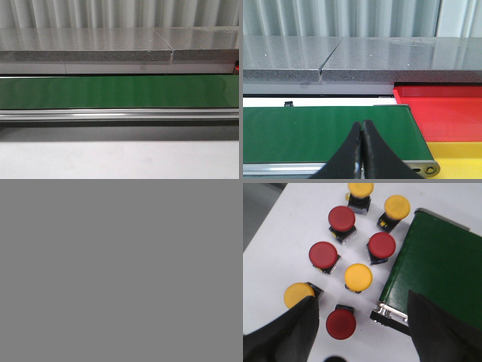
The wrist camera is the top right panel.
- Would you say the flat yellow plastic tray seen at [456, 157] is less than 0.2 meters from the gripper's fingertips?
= No
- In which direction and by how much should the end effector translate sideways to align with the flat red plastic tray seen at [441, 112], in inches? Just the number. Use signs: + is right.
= 8.1
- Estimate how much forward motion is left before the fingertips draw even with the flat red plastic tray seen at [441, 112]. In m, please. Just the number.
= 0.336
